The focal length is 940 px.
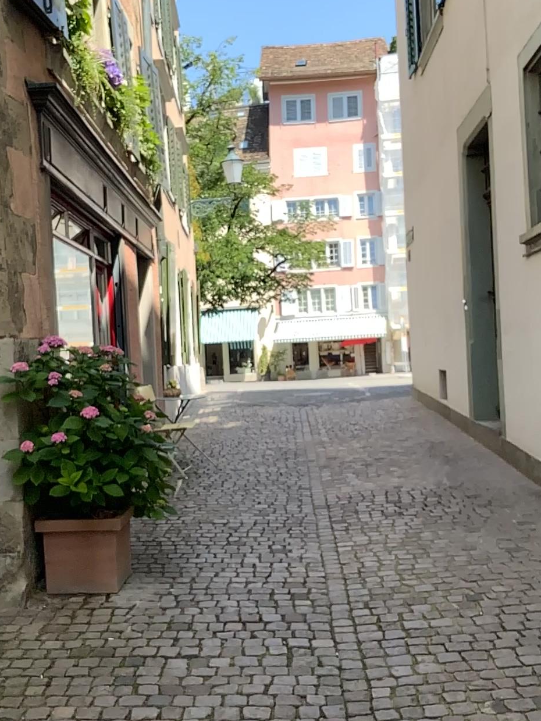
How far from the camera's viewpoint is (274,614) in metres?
4.35

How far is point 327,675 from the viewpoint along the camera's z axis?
3638mm

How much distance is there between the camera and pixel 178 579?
489 cm

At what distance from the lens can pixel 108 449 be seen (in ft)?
15.8

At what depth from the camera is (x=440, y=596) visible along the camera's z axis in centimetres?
449

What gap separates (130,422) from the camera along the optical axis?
16.1ft

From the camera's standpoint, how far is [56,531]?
4668 mm

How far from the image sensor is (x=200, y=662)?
381 cm
